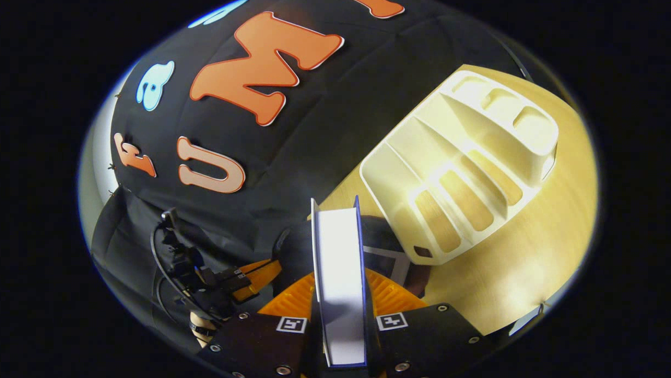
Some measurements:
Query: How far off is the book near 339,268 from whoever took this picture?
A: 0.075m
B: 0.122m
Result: B
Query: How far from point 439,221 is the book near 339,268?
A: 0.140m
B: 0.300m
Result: B
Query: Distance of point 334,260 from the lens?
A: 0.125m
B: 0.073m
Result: A
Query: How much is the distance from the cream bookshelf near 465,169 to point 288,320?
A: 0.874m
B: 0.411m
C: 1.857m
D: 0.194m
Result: B
